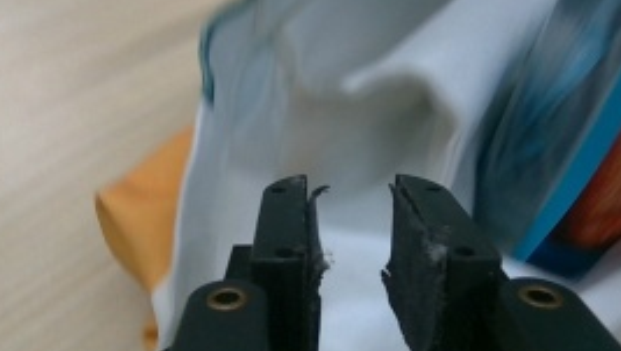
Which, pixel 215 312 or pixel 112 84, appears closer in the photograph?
pixel 215 312

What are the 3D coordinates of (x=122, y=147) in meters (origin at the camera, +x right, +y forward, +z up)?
(-0.093, 0.251, 0.014)

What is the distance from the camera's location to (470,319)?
75 mm

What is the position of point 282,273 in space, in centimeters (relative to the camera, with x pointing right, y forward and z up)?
(-0.4, 7.4, -1.4)

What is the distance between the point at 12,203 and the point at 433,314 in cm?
21.6

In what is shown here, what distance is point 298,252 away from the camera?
2.99 inches

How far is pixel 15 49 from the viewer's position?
0.295 metres

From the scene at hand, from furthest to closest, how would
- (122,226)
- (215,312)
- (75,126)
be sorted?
(75,126) → (122,226) → (215,312)

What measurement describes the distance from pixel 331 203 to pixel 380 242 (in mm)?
27

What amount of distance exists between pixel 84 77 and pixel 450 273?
0.264 meters

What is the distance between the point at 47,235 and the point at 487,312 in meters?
0.201

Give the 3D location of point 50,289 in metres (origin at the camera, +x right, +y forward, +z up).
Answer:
(-0.105, 0.203, -0.046)

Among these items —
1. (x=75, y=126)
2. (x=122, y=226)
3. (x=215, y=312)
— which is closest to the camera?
(x=215, y=312)

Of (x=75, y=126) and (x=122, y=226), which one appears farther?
(x=75, y=126)

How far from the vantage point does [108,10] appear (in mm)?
321

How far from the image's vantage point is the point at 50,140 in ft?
0.827

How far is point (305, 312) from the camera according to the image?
0.249 feet

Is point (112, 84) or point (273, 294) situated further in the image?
point (112, 84)

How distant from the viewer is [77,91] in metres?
0.275

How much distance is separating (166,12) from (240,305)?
291 mm

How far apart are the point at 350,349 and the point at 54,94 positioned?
208 millimetres

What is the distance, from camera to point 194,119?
0.264 metres

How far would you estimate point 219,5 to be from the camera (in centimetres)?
32.8
